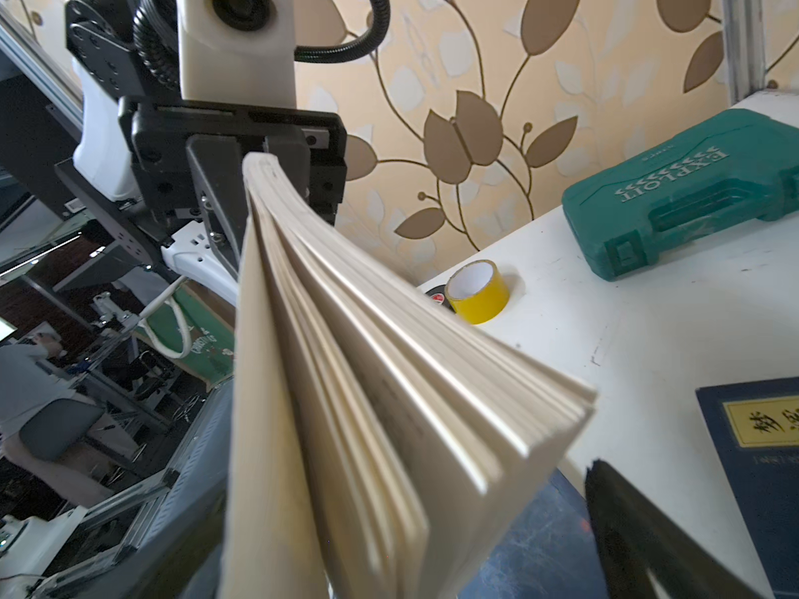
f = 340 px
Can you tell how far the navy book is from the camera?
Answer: 230 millimetres.
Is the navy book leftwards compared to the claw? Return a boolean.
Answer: False
